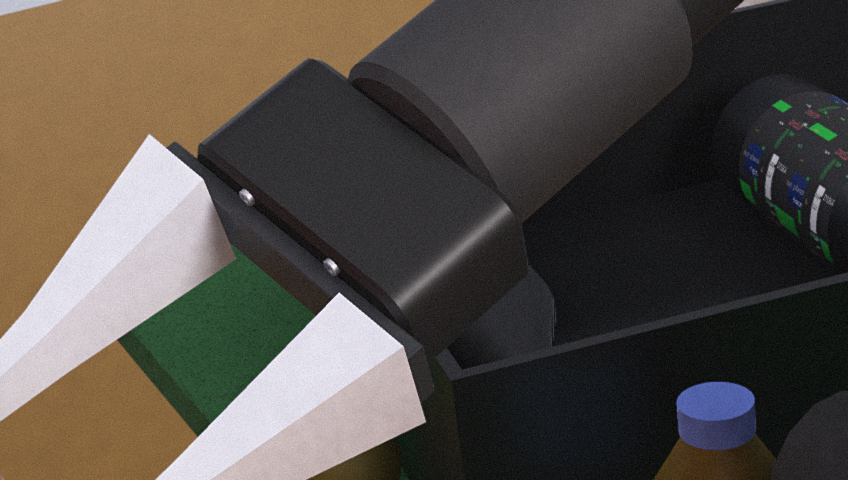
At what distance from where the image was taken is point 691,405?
671mm

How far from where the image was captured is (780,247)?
1.089 metres

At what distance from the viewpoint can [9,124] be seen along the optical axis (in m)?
4.183

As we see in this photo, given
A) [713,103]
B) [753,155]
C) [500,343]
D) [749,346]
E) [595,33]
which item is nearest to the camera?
[595,33]

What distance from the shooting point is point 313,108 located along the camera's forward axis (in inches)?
18.23

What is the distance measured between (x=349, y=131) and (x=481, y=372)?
30.2 cm

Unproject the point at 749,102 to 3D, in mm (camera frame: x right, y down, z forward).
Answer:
(208, -88, 1102)

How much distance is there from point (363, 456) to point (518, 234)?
41.7cm

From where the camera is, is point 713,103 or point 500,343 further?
point 713,103

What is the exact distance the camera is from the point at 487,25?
1.490 feet

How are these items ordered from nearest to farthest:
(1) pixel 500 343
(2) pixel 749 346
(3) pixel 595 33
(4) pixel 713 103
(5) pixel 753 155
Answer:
(3) pixel 595 33 < (2) pixel 749 346 < (1) pixel 500 343 < (5) pixel 753 155 < (4) pixel 713 103

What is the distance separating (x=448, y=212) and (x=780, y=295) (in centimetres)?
37.2

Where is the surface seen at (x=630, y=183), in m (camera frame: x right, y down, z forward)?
(0.141, -0.039, 1.181)

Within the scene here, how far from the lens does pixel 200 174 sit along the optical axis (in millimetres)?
466

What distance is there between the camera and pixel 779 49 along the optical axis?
3.859 feet

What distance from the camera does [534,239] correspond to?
114.7 cm

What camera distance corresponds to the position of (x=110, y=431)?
2720 millimetres

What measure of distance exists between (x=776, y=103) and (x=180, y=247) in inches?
27.07

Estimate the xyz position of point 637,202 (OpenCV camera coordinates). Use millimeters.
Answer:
(146, -26, 1181)

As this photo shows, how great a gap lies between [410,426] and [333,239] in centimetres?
5.2

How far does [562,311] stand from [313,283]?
0.617m

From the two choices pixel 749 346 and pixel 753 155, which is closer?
pixel 749 346

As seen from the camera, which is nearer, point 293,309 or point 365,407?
point 365,407
